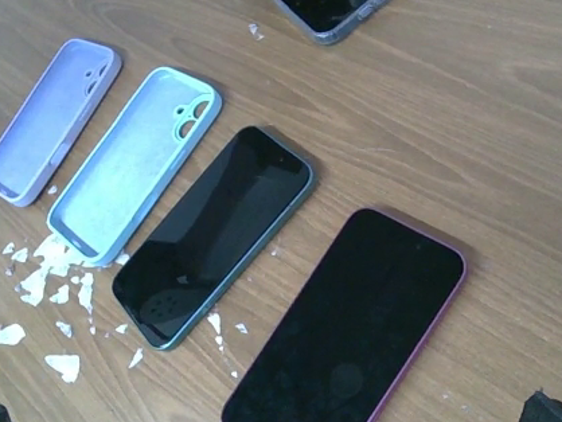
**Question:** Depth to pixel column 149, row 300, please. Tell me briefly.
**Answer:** Around 329 millimetres.

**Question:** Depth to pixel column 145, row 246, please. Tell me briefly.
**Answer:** Around 348 millimetres.

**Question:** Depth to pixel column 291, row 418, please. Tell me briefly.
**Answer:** Around 263 millimetres.

